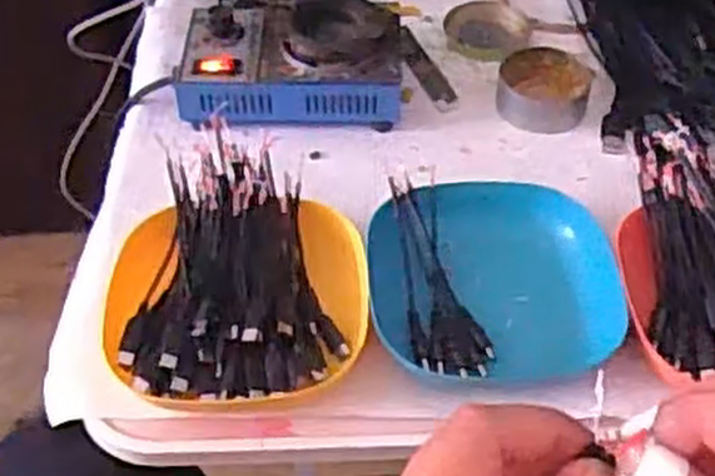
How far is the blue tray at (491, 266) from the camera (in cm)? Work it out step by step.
Edges: (369, 283), (621, 283)
True span ≈ 14.4 cm
Span in pixels = 621 - 369 = 252 px
Focal length ≈ 970 px
Distance from the camera = focal length · true span / span in pixels = 970 · 14.4 / 252 = 55.4 cm
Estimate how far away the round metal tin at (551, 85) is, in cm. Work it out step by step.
Edges: (496, 90), (591, 90)
True span ≈ 6.7 cm
Span in pixels = 591 - 496 = 95 px
Distance from the camera = focal length · true span / span in pixels = 970 · 6.7 / 95 = 68.4 cm
